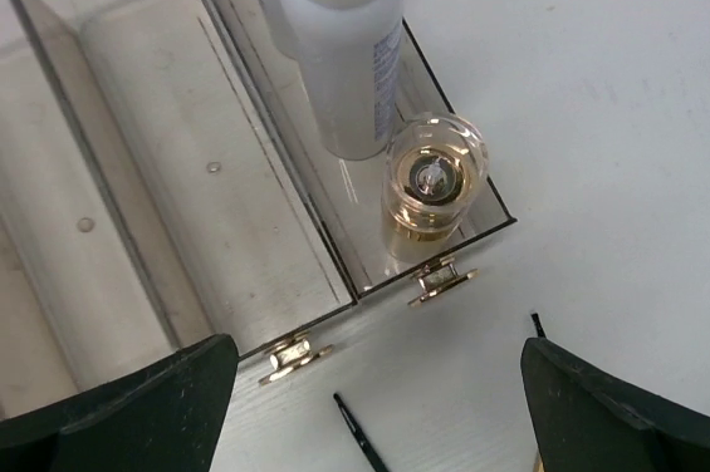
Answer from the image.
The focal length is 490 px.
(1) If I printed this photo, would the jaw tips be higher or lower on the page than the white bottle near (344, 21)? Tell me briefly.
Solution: The jaw tips are lower in the photo.
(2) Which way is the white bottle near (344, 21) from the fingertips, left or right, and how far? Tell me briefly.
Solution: Maybe 0.5 inches to the left.
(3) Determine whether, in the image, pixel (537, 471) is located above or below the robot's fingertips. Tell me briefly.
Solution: Pixel (537, 471) appears below the robot's fingertips in the image.
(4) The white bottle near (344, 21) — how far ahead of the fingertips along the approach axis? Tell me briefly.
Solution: Roughly 3.4 inches.
